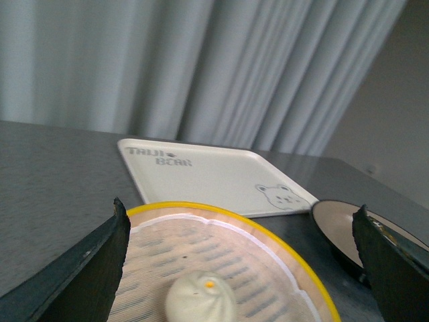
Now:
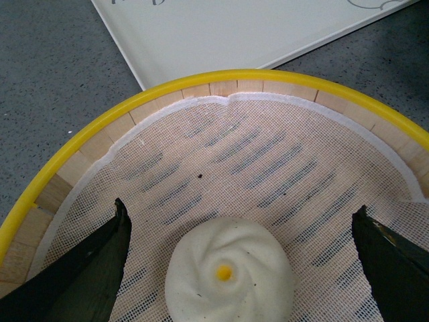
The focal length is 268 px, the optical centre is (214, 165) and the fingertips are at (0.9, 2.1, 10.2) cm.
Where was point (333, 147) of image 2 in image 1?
[258, 261]
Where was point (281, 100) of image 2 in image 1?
[235, 230]
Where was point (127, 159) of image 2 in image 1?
[144, 235]
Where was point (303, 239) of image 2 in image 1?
[240, 302]
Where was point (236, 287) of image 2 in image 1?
[215, 292]
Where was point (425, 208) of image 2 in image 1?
[298, 297]
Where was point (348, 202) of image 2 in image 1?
[264, 290]
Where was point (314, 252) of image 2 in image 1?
[246, 309]
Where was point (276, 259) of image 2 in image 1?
[232, 293]
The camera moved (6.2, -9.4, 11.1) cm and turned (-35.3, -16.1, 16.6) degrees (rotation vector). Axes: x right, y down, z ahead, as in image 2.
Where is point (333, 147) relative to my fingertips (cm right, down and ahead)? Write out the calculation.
In image 1: (258, 261)
Lens distortion: small
With the camera's turn undone = (258, 261) rotated by (35.3, 16.1, -16.6) degrees = (345, 62)
Parallax in y = 62 - 147 = -85 px
Pixels from centre = 62 - 165 = -103 px
Depth = (focal length × move down - pixels from centre × move ahead) / parallax = (268 × (-9.4) - (-103) × 11.1) / (-85) = (-2519.2 - (-1143.3)) / (-85) = -1375.9 / (-85) = 16.2 cm
Right of the camera = (x - centre x) × depth / focal length = (333 - 214) × 16.2 / 268 = 7.2 cm
Down from the camera = (y - centre y) × depth / focal length = (147 - 165) × 16.2 / 268 = -1.1 cm
From the fingertips = (right, down, depth) - fingertips = (7.2, -1.1, 16.2) - (0.9, 2.1, 10.2) = (6.3, -3.2, 6.0) cm
Between the fingers? no
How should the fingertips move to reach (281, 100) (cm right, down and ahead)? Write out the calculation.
In image 1: (235, 230)
Lens distortion: small
With the camera's turn undone = (235, 230) rotated by (35.3, 16.1, -16.6) degrees = (314, 35)
Parallax in y = 35 - 100 = -65 px
Pixels from centre = 35 - 165 = -130 px
Depth = (focal length × move down - pixels from centre × move ahead) / parallax = (268 × (-9.4) - (-130) × 11.1) / (-65) = (-2519.2 - (-1443)) / (-65) = -1076.2 / (-65) = 16.6 cm
Right of the camera = (x - centre x) × depth / focal length = (281 - 214) × 16.6 / 268 = 4.2 cm
Down from the camera = (y - centre y) × depth / focal length = (100 - 165) × 16.6 / 268 = -4.0 cm
From the fingertips = (right, down, depth) - fingertips = (4.2, -4.0, 16.6) - (0.9, 2.1, 10.2) = (3.3, -6.1, 6.4) cm
Between the fingers? no
